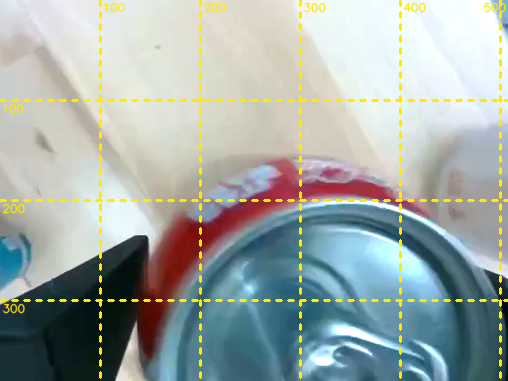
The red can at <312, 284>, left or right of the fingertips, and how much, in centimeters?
Right 0.4 centimetres.

